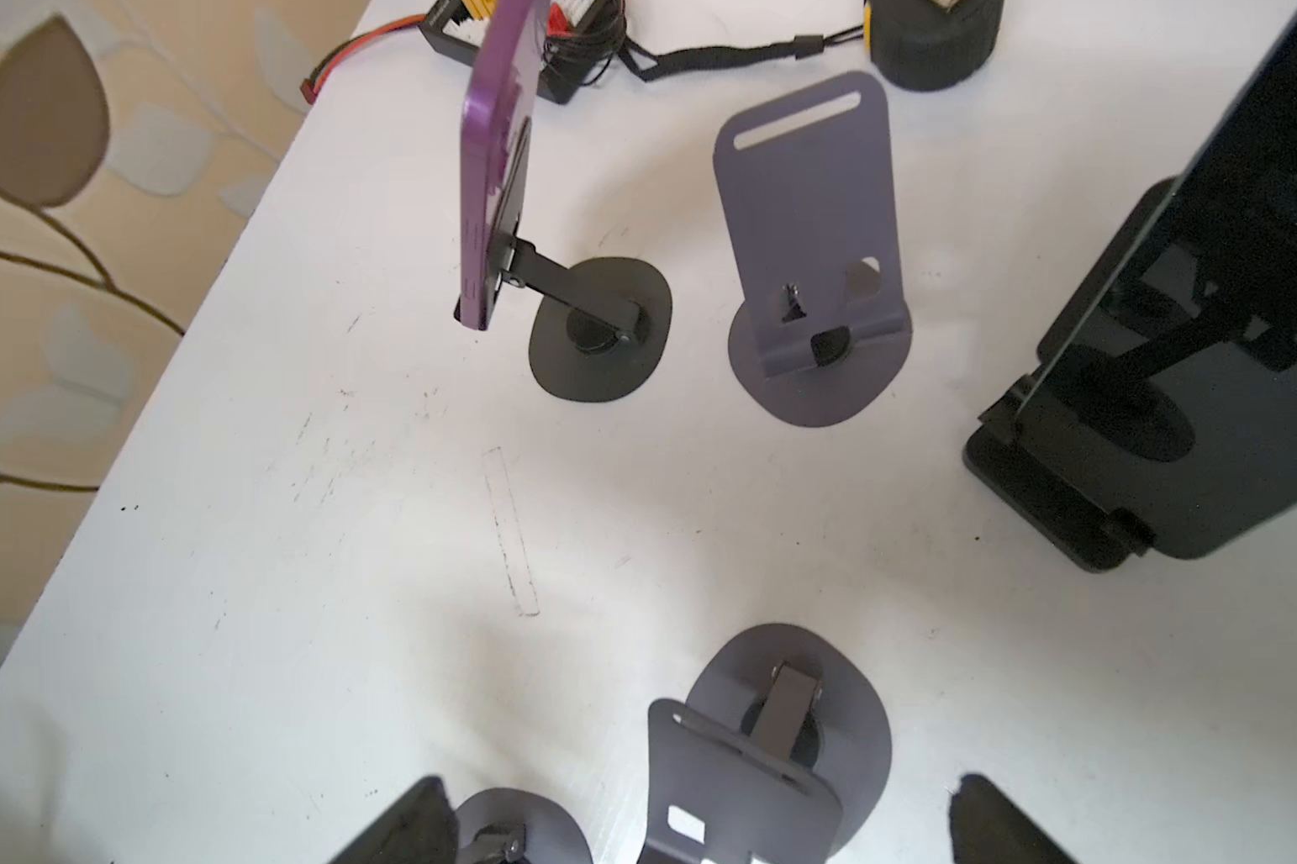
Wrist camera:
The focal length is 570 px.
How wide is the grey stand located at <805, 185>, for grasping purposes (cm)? 5.9 centimeters
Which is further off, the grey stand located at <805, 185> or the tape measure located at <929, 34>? the tape measure
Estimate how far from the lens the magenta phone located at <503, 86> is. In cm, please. 14.2 centimeters
